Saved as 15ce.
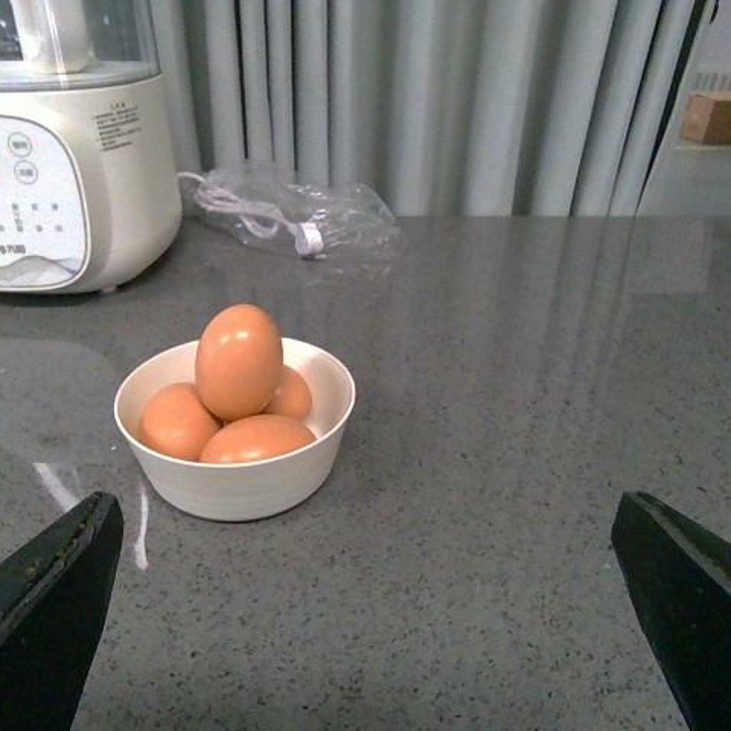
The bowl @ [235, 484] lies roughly 16.5 centimeters from the fingertips.
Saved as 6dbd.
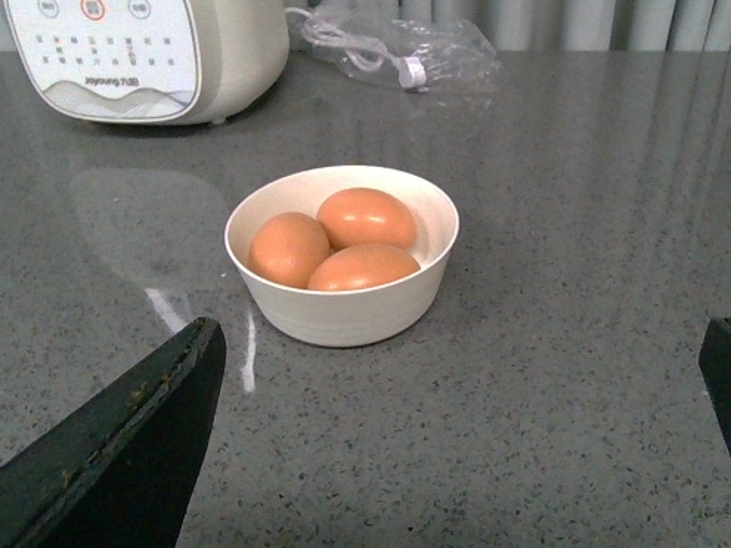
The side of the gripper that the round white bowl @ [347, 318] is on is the left.
